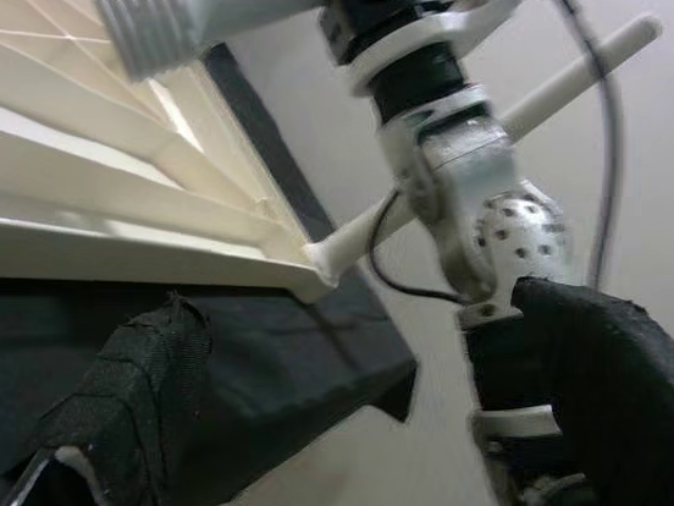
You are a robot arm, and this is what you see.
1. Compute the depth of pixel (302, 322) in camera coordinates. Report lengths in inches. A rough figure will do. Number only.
16
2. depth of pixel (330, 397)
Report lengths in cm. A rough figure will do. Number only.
37
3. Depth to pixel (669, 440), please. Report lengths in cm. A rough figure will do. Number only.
6
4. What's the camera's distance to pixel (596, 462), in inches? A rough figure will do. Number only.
3
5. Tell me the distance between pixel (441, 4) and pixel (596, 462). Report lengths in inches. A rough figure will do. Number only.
8
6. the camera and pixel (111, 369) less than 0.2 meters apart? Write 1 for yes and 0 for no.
1
